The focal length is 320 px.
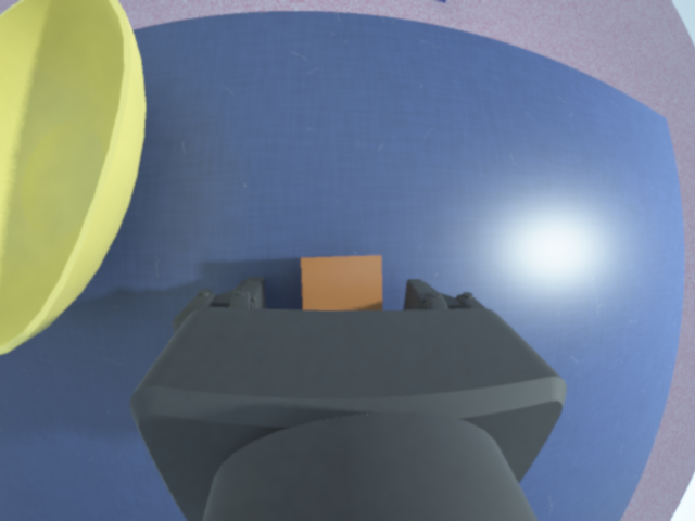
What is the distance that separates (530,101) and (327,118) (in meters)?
0.145

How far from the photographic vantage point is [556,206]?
7.26 inches

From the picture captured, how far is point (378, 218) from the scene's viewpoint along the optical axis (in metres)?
0.166

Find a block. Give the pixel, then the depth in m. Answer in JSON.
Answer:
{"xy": [342, 283], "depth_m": 0.130}

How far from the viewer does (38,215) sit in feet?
0.429

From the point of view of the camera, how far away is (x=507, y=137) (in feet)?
0.586

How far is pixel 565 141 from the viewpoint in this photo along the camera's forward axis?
18.7 centimetres

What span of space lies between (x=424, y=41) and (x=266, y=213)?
14.8 cm

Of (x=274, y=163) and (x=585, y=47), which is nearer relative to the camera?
(x=274, y=163)

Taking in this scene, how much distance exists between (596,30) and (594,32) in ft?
0.132

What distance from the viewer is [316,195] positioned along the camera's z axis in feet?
0.527

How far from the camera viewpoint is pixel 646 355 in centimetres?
20.8

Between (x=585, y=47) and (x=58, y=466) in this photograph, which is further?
(x=585, y=47)

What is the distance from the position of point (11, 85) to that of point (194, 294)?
0.190 meters

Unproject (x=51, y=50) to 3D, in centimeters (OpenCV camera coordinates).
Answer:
(-17.0, -12.5, 10.2)

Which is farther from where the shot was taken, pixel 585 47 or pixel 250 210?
pixel 585 47

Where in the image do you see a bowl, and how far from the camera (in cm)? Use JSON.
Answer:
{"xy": [25, 169], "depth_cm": 12.8}

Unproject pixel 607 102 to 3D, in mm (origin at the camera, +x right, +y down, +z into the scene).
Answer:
(233, -138, 198)

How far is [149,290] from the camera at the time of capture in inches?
5.81
